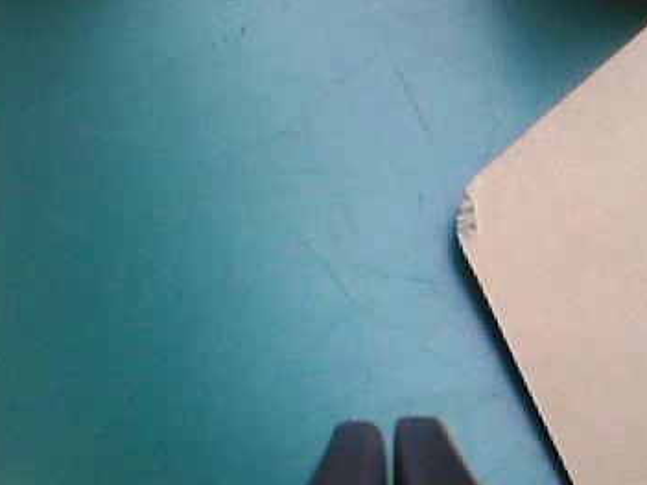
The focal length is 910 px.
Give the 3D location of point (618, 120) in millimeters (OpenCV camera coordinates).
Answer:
(89, -37, 272)

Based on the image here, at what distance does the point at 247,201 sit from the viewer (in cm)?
26.7

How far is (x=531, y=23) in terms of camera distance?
0.282m

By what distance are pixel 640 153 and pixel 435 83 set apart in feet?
0.213

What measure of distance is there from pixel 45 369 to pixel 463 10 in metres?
0.163

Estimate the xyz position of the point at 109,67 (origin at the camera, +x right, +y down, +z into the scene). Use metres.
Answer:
(-0.064, -0.053, 0.279)

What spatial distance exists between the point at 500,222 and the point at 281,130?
0.232ft

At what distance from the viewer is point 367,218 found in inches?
10.44

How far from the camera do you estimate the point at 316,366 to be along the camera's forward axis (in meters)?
0.254

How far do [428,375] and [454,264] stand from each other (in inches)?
1.30

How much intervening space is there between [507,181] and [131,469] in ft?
0.436

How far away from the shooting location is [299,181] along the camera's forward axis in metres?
0.269

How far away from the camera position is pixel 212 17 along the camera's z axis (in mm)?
284

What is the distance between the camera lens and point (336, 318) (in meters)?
0.257

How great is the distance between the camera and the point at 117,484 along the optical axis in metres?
0.246

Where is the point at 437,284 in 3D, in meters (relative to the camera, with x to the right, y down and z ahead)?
(0.033, 0.012, 0.260)

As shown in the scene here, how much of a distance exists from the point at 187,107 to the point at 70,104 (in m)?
0.034

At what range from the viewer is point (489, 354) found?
0.832 ft
